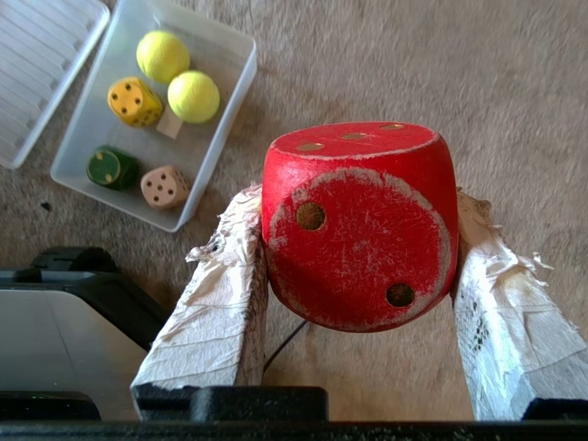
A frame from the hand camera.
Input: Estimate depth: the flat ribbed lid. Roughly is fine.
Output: 61 cm
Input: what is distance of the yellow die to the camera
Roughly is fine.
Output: 55 cm
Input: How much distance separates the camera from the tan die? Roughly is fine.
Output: 55 cm
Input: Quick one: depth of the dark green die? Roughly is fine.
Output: 55 cm
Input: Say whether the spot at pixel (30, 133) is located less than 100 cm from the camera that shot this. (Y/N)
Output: Y
